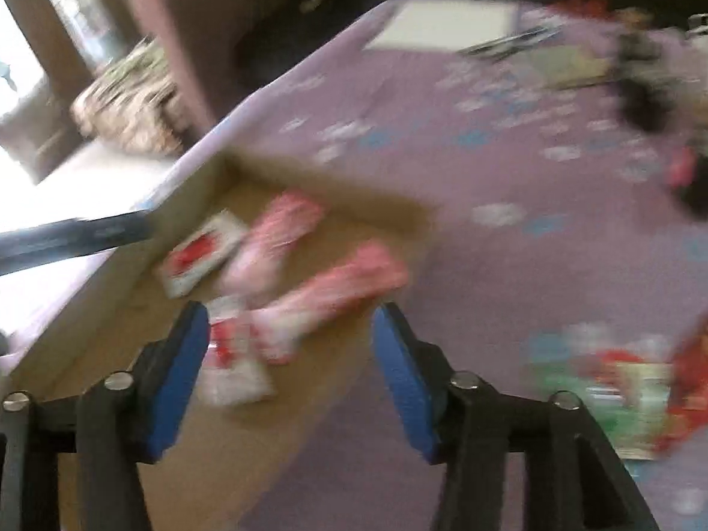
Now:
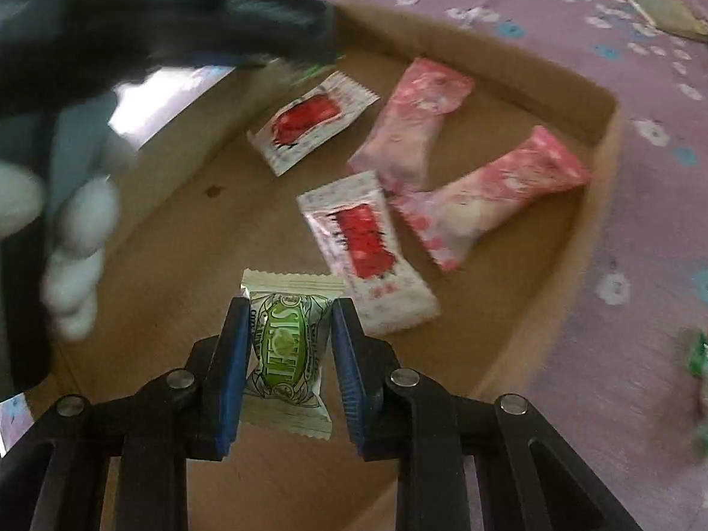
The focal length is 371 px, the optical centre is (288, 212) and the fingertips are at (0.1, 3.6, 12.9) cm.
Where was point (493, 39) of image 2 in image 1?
[338, 171]
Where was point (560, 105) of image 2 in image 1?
[391, 218]
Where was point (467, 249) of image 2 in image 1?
[294, 347]
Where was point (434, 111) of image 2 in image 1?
[285, 241]
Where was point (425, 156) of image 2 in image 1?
[274, 279]
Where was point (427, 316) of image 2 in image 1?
[265, 394]
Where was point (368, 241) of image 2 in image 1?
[229, 345]
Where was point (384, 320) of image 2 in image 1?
[234, 397]
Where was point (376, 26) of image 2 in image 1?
[253, 165]
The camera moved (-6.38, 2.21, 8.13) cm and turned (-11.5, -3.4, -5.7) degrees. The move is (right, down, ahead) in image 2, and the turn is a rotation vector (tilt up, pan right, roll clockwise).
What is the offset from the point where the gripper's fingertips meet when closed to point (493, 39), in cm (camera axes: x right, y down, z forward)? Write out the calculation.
Same point in image 1: (338, 171)
Lens distortion: too large to triangulate
Depth ≈ 17.0 cm
Right of the camera ≈ 11.6 cm
Down from the camera ≈ -9.8 cm
Offset = (right, down, depth) - fingertips = (11.6, -9.8, 17.0) - (0.1, 3.6, 12.9) = (11.5, -13.4, 4.1) cm
Between the fingers? no
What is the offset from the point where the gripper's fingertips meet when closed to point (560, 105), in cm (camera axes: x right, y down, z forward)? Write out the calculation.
Same point in image 1: (391, 218)
Lens distortion: too large to triangulate
Depth ≈ 15.8 cm
Right of the camera ≈ 15.1 cm
Down from the camera ≈ -5.9 cm
Offset = (right, down, depth) - fingertips = (15.1, -5.9, 15.8) - (0.1, 3.6, 12.9) = (15.0, -9.5, 2.9) cm
Between the fingers? no
